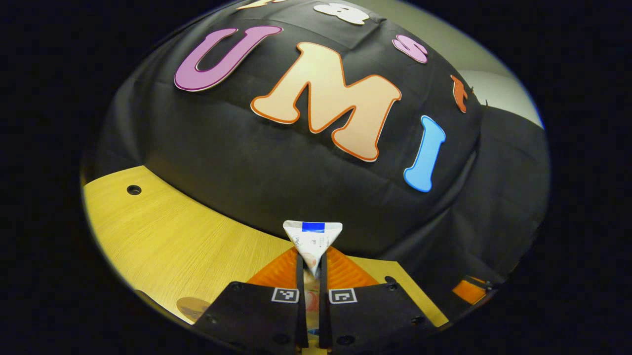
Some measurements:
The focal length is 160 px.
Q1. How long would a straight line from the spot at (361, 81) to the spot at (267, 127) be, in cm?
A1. 28.9 cm

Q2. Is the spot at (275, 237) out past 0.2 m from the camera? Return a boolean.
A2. True

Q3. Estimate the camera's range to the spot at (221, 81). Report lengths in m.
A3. I'd say 0.272 m.

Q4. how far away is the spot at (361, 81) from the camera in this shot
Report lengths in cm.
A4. Somewhere near 33.6 cm.

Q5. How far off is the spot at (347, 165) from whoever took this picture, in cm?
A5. Maybe 38.8 cm.

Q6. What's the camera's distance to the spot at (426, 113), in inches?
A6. 14.7 in, roughly.

